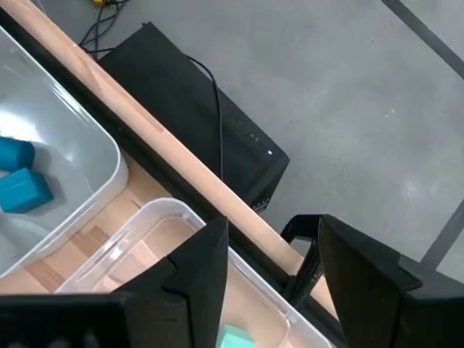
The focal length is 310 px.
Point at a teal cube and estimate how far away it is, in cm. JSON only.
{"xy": [21, 188], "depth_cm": 27.0}
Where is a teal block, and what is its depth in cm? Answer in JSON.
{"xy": [232, 332], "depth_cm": 29.1}
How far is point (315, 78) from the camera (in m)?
1.343
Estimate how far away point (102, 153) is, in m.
0.317
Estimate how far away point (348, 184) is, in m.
1.285
